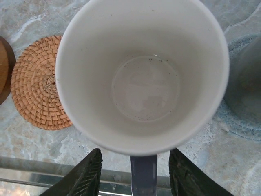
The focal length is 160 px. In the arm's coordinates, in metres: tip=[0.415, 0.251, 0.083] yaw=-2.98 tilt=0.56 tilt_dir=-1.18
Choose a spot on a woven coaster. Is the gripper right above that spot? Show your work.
Woven coaster: pixel (35, 87)
Going straight down, the gripper lands at: (135, 156)
Gap right in the image ~ -0.125 m
Gap up in the image ~ 0.054 m
Image right, in the arm's axes = (cos(yaw), sin(yaw)) = (cos(-2.98), sin(-2.98)) = (-0.987, -0.161)
Image up, in the arm's axes = (-sin(yaw), cos(yaw)) = (0.161, -0.987)
Move = gap right * image right + gap up * image up = -0.125 * (-0.987, -0.161) + 0.054 * (0.161, -0.987) = (0.132, -0.033) m
Target = tip + move = (0.415, 0.251) + (0.132, -0.033) = (0.547, 0.218) m
Distance to move = sqrt(0.132**2 + (-0.033)**2) = 0.136 m
Lined up (within 0.02 m)? 0.136 >= 0.02, so no
